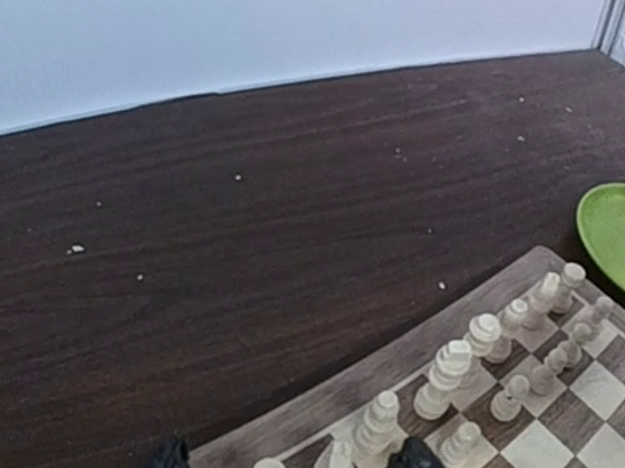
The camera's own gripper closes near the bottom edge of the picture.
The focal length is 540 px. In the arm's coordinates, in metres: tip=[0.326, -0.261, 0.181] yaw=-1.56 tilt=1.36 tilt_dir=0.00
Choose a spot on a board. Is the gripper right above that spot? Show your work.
Board: pixel (600, 436)
Going straight down, the gripper lands: below the image
Offset right in the image ≈ 0.173 m
Offset up in the image ≈ 0.065 m
Image right, in the arm's axes = (cos(yaw), sin(yaw)) = (cos(-1.56), sin(-1.56)) = (0.011, -1.000)
Image up, in the arm's axes = (-sin(yaw), cos(yaw)) = (1.000, 0.011)
Move = offset right * image right + offset up * image up = 0.173 * (0.011, -1.000) + 0.065 * (1.000, 0.011) = (0.067, -0.172) m
Goal = tip + move = (0.326, -0.261) + (0.067, -0.172) = (0.393, -0.433) m
Distance to move = sqrt(0.067^2 + (-0.172)^2) = 0.185 m
Lined up (within 0.02 m)? 0.185 >= 0.02, so no
